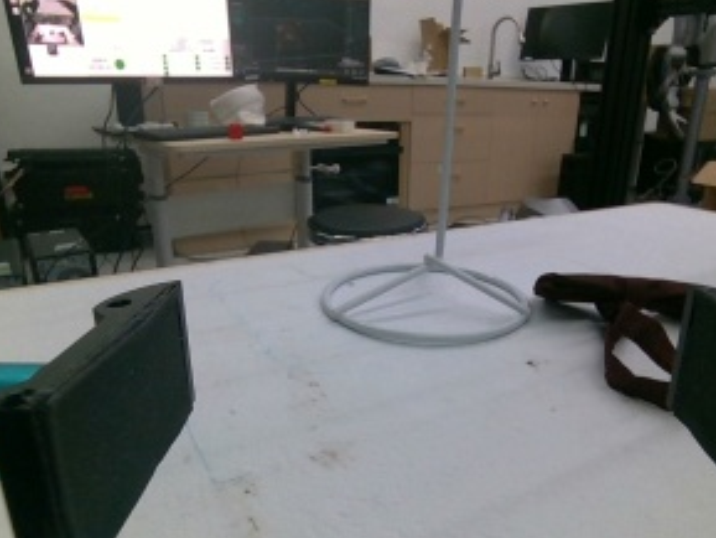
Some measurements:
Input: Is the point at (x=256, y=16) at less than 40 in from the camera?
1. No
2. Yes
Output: 1. No
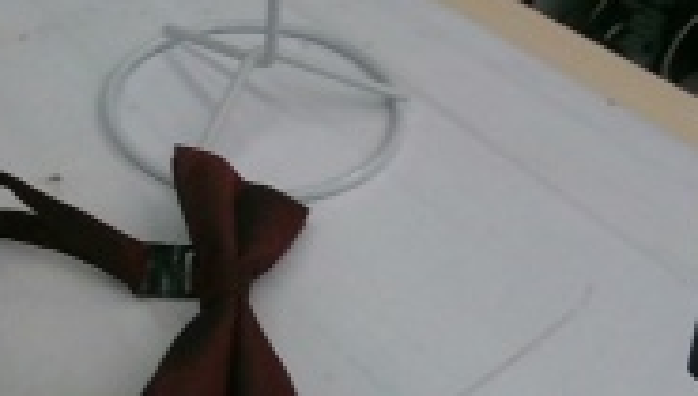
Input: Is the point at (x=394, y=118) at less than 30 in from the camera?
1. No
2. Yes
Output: 2. Yes
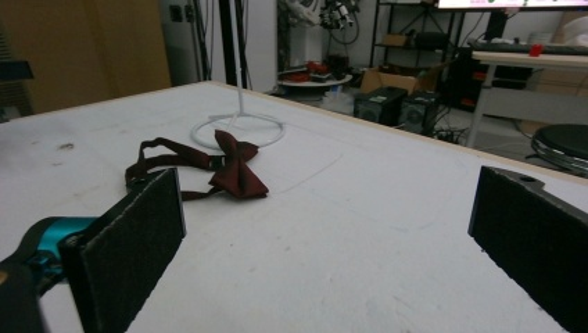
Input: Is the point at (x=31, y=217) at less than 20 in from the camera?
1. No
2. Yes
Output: 2. Yes
